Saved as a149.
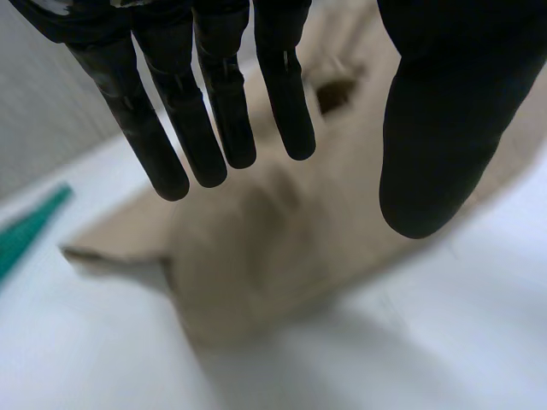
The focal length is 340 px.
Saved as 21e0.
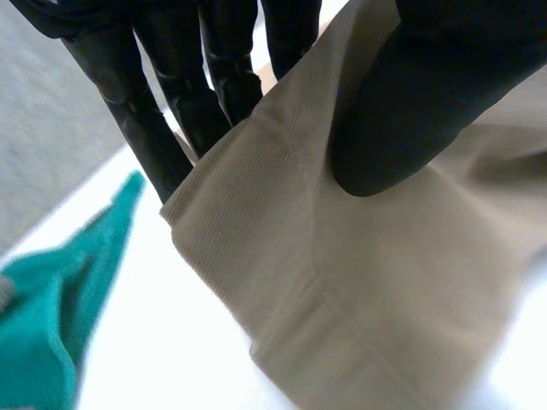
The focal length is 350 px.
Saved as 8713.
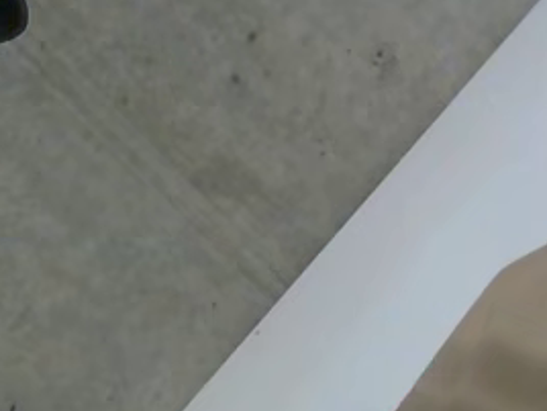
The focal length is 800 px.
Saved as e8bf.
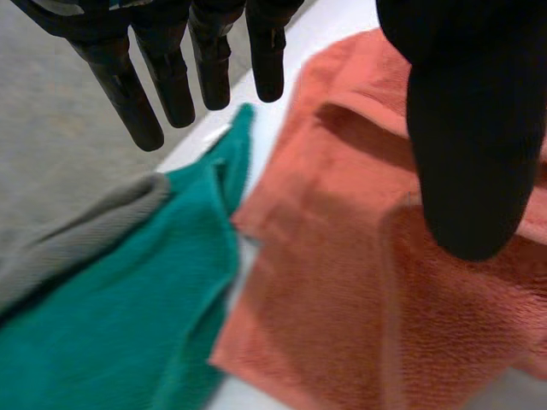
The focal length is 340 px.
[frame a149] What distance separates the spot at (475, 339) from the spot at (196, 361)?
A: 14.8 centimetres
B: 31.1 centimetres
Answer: A
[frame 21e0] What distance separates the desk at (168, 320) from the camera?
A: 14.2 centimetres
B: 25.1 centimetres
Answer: B
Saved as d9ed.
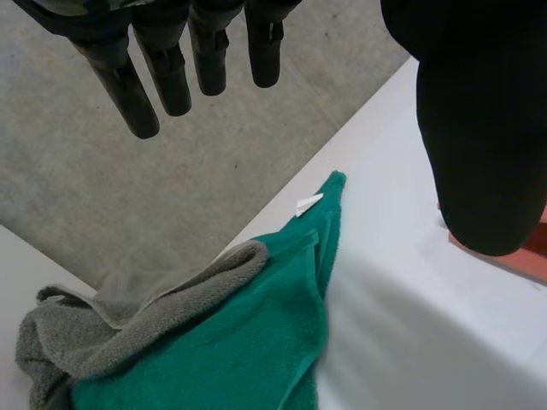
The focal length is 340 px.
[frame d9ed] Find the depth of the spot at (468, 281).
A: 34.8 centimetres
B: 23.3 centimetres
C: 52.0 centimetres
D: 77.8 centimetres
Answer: B
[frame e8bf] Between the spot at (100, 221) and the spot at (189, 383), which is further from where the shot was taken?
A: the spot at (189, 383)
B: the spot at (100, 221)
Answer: B
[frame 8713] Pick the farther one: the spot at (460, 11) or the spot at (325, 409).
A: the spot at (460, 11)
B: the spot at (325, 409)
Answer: A
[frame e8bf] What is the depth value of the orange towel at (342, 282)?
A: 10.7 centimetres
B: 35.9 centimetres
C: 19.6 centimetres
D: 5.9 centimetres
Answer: C
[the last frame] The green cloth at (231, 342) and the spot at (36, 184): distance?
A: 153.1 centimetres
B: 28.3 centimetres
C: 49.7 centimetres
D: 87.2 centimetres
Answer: C
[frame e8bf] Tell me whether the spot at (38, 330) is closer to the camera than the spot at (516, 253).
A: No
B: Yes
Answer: A
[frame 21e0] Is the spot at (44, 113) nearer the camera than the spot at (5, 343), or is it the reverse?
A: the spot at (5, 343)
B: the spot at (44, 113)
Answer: A
